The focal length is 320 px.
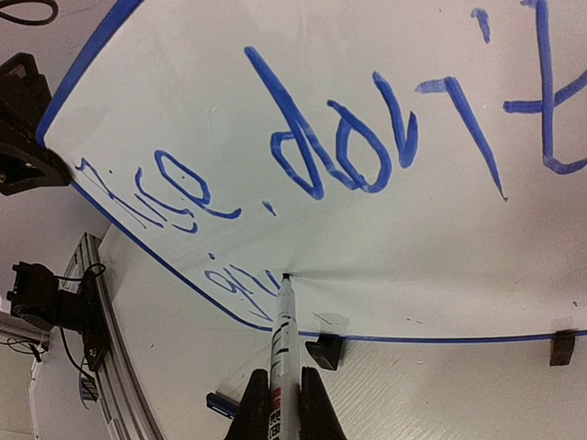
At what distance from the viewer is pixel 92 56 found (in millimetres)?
77

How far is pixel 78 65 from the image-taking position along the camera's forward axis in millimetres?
81

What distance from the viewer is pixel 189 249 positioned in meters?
0.165

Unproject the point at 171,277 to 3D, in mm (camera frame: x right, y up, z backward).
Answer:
(-145, -70, -376)

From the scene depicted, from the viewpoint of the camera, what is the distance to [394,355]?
0.636ft

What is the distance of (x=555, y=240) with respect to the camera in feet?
0.253

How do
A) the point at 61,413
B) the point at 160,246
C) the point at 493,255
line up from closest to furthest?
1. the point at 493,255
2. the point at 160,246
3. the point at 61,413

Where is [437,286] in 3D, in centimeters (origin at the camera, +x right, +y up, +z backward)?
(6.2, -2.7, -12.0)

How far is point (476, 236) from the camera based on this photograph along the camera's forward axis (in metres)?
0.090

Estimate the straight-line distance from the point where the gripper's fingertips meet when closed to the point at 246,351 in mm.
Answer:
189

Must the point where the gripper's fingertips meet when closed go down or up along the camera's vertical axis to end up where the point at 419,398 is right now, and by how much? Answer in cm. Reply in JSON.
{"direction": "down", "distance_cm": 6.4}

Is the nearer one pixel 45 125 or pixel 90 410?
pixel 45 125

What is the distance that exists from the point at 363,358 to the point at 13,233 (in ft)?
2.201

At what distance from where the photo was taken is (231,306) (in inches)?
8.73

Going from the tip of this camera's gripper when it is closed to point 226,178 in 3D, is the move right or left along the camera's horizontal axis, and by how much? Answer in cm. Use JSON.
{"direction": "left", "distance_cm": 2.3}

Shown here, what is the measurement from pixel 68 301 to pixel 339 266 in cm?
47.8

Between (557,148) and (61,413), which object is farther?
(61,413)

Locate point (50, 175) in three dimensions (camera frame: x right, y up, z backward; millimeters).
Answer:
(-127, 25, -137)

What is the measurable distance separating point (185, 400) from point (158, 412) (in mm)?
57

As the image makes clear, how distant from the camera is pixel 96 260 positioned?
1.801 feet

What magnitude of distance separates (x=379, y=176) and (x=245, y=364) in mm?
234

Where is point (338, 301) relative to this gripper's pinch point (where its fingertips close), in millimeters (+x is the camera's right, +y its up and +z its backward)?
(25, 10, -65)

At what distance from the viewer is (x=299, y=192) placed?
3.98 inches

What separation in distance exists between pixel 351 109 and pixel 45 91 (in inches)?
8.61

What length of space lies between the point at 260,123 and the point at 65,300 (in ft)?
1.626

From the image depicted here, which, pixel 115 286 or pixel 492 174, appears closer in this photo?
pixel 492 174

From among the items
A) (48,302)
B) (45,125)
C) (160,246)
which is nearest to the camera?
(45,125)
